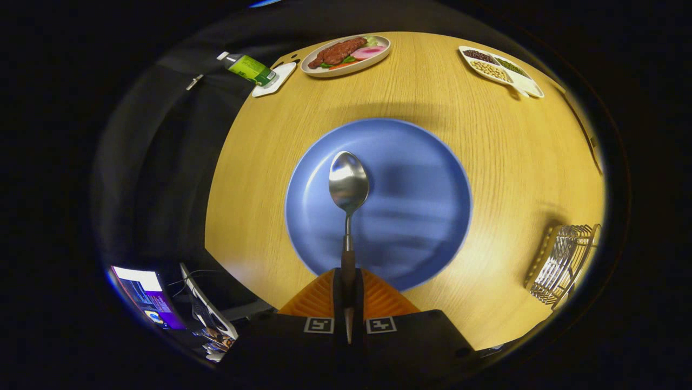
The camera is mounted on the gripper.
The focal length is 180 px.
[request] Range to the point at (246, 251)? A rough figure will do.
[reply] The point at (246, 251) sits about 11 inches away.
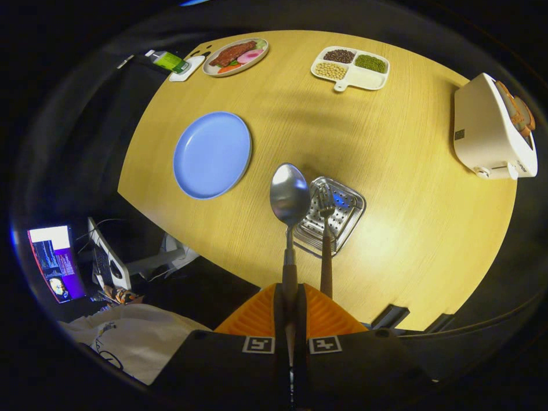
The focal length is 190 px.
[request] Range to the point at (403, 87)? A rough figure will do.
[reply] The point at (403, 87) sits about 9 inches away.
